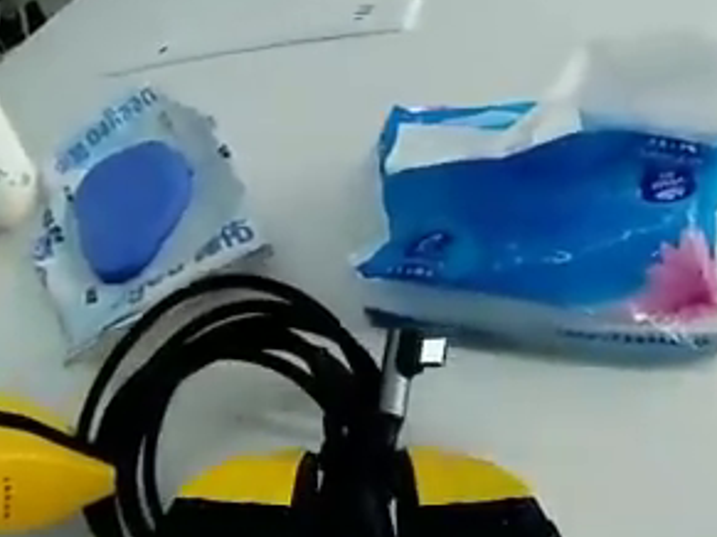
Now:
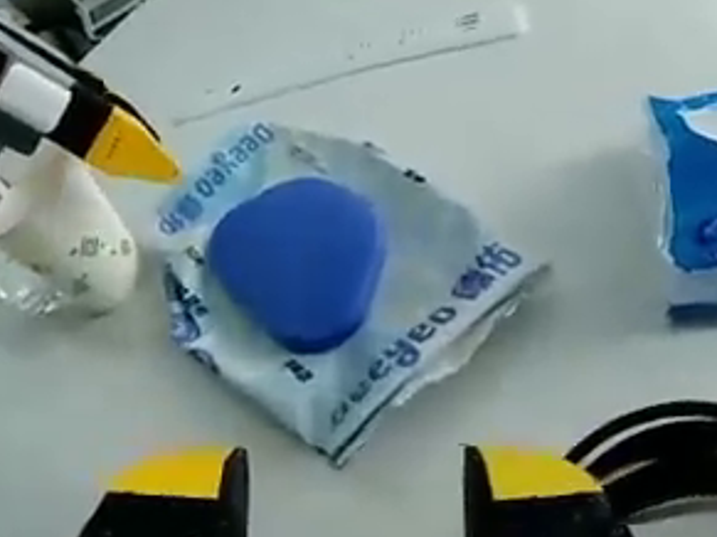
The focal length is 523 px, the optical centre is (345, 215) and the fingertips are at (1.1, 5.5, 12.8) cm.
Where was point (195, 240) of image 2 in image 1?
[73, 180]
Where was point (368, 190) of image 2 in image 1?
[195, 159]
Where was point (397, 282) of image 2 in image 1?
[179, 240]
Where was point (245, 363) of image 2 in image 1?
[65, 284]
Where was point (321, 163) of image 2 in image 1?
[175, 129]
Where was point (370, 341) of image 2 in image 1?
[138, 282]
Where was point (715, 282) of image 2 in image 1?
[396, 294]
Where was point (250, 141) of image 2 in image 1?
[136, 102]
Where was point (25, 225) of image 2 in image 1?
out of view
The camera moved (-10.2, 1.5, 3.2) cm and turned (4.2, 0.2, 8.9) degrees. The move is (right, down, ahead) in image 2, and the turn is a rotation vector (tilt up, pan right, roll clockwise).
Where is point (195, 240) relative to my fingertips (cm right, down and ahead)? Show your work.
Same point in image 1: (73, 180)
Lens distortion: too large to triangulate
Depth by eye ~ 28.5 cm
Right of the camera ~ -8.4 cm
Down from the camera ~ 1.4 cm
Offset = (right, down, depth) - fingertips = (-8.4, 1.4, 28.5) - (1.1, 5.5, 12.8) = (-9.5, -4.1, 15.7) cm
If I closed now, would that point be between the fingertips? no
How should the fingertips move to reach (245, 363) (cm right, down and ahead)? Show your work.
Same point in image 1: (65, 284)
Lens distortion: too large to triangulate
Depth by eye ~ 21.4 cm
Right of the camera ~ -4.3 cm
Down from the camera ~ 6.3 cm
Offset = (right, down, depth) - fingertips = (-4.3, 6.3, 21.4) - (1.1, 5.5, 12.8) = (-5.4, 0.8, 8.6) cm
If I closed now, would that point be between the fingertips? no
